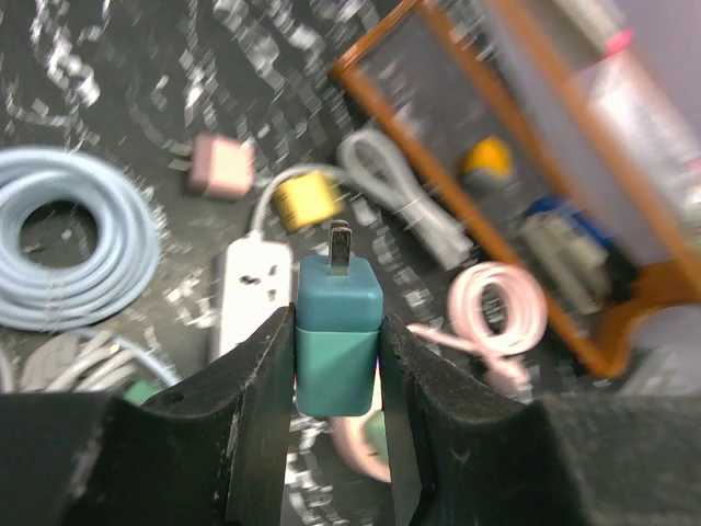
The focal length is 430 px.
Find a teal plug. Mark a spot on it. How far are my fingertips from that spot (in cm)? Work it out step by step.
Where the fingertips would meet: pixel (337, 320), depth ≈ 14.9 cm
Teal plug: pixel (340, 290), depth ≈ 12.8 cm
Forward = object depth - fingertip depth = 12.8 - 14.9 = -2.1 cm
Right of the fingertips ≈ 0.1 cm
Down from the fingertips ≈ -1.1 cm
Distance = √(forward² + right² + down²) = √((-2.1)² + 0.1² + (-1.1)²) = 2.4 cm
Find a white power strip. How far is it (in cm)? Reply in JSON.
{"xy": [254, 269], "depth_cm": 32.5}
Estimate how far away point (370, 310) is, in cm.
12.9
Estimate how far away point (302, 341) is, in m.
0.132
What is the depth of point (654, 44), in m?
0.510
